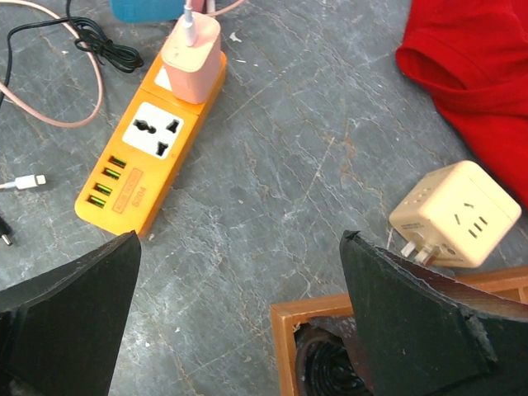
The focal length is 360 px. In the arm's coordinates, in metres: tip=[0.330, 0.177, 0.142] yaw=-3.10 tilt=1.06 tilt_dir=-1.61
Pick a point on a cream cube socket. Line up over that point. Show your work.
Cream cube socket: at (457, 214)
Going straight down, the gripper lands at: (219, 248)
Offset right in the image ≈ 0.158 m
Offset up in the image ≈ 0.021 m
Image right, in the arm's axes = (cos(yaw), sin(yaw)) = (cos(-3.10), sin(-3.10)) = (-0.999, -0.042)
Image up, in the arm's axes = (-sin(yaw), cos(yaw)) = (0.042, -0.999)
Move = offset right × image right + offset up × image up = 0.158 × (-0.999, -0.042) + 0.021 × (0.042, -0.999) = (-0.157, -0.028) m
New position = tip + move = (0.330, 0.177) + (-0.157, -0.028) = (0.173, 0.149) m
Distance to move = √((-0.157)² + (-0.028)²) = 0.159 m
Lined up before moving (within 0.02 m)? 0.159 ≥ 0.02, so no
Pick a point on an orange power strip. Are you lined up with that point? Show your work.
Orange power strip: at (141, 158)
Going straight down, the gripper lands at: (219, 248)
Offset right in the image ≈ -0.058 m
Offset up in the image ≈ 0.062 m
Image right, in the arm's axes = (cos(yaw), sin(yaw)) = (cos(-3.10), sin(-3.10)) = (-0.999, -0.042)
Image up, in the arm's axes = (-sin(yaw), cos(yaw)) = (0.042, -0.999)
Move = offset right × image right + offset up × image up = -0.058 × (-0.999, -0.042) + 0.062 × (0.042, -0.999) = (0.061, -0.060) m
New position = tip + move = (0.330, 0.177) + (0.061, -0.060) = (0.391, 0.117) m
Distance to move = √(0.061² + (-0.060)²) = 0.086 m
Lined up (within 0.02 m)? 0.086 ≥ 0.02, so no
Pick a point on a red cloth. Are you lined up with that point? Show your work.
Red cloth: at (498, 61)
Going straight down, the gripper lands at: (219, 248)
Offset right in the image ≈ 0.216 m
Offset up in the image ≈ 0.145 m
Image right, in the arm's axes = (cos(yaw), sin(yaw)) = (cos(-3.10), sin(-3.10)) = (-0.999, -0.042)
Image up, in the arm's axes = (-sin(yaw), cos(yaw)) = (0.042, -0.999)
Move = offset right × image right + offset up × image up = 0.216 × (-0.999, -0.042) + 0.145 × (0.042, -0.999) = (-0.210, -0.154) m
New position = tip + move = (0.330, 0.177) + (-0.210, -0.154) = (0.120, 0.023) m
Distance to move = √((-0.210)² + (-0.154)²) = 0.260 m
Lined up (within 0.02 m)? 0.260 ≥ 0.02, so no
